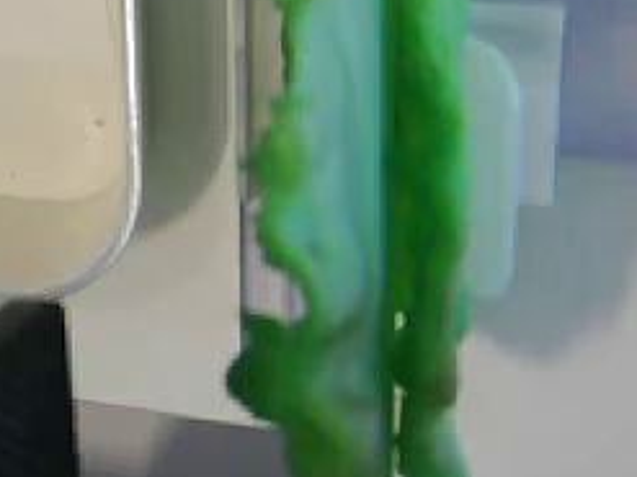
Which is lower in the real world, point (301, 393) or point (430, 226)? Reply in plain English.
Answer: It's point (430, 226).
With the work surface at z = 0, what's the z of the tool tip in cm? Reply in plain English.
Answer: I'd estimate 11.7 cm.
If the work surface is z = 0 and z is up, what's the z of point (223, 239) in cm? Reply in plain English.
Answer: It's 0.0 cm up.
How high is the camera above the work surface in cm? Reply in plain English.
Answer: It's 22.2 cm up.
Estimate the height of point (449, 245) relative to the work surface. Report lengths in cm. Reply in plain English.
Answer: It's 10.1 cm up.
